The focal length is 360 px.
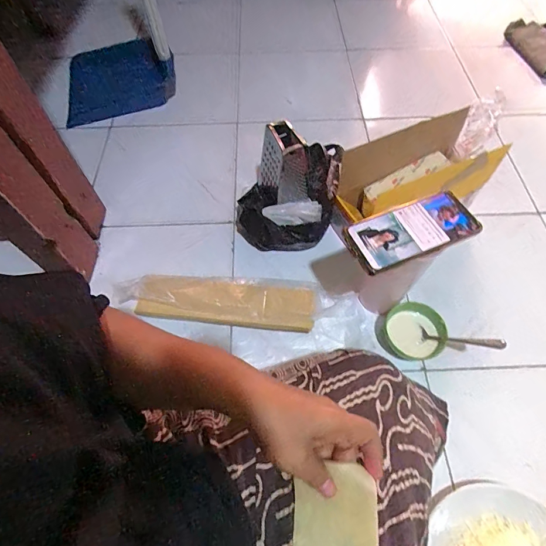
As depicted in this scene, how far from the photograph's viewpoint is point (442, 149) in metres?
0.67

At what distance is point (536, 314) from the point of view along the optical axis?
614 mm

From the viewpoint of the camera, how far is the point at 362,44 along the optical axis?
102.2cm

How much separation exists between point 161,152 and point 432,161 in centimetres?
66.0

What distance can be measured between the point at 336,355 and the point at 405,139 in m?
0.40

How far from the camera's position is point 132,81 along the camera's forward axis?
95.8 cm

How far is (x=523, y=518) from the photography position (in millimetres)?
461

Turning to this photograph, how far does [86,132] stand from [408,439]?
0.94m

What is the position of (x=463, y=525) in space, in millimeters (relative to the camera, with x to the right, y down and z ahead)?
(241, 320, 460)

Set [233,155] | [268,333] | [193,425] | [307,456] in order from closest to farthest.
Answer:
1. [307,456]
2. [193,425]
3. [268,333]
4. [233,155]

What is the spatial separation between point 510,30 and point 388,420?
1.18 meters

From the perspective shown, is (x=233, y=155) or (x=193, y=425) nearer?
(x=193, y=425)

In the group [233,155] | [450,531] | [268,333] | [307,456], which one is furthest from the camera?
[233,155]

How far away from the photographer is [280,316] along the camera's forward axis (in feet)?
1.94

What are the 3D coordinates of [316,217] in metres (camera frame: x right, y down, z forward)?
(0.076, -0.099, 0.642)

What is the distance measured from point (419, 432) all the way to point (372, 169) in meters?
0.43

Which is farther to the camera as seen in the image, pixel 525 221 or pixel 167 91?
pixel 167 91

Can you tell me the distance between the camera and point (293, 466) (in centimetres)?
27.1

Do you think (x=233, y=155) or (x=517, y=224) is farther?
(x=233, y=155)

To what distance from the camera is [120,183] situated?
3.116 ft

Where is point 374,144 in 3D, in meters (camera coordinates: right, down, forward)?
(0.167, -0.212, 0.602)

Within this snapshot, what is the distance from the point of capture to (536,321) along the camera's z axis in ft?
1.99

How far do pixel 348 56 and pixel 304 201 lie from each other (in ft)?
1.93
